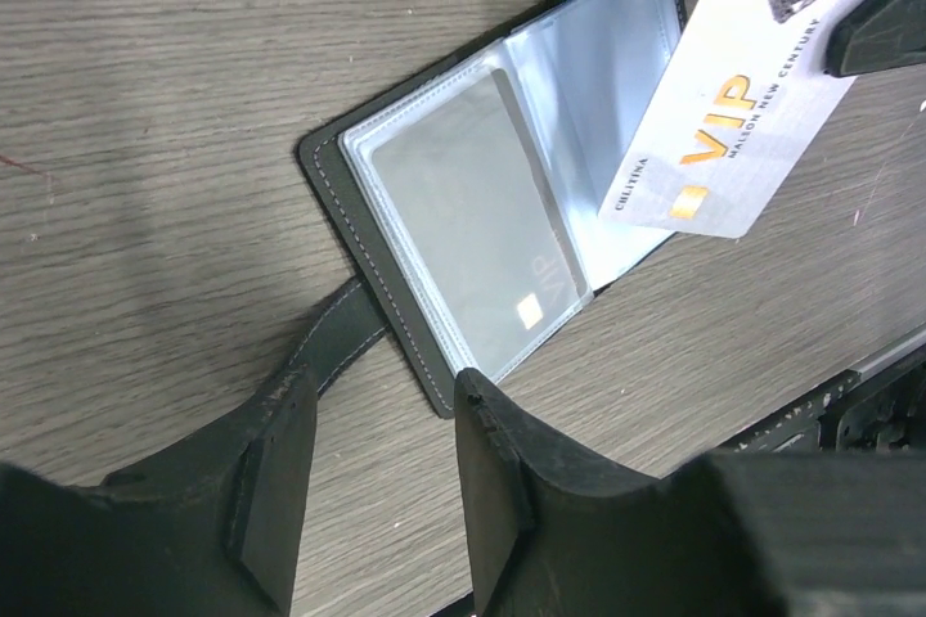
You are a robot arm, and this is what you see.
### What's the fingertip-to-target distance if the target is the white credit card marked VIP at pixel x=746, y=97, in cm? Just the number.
12.5

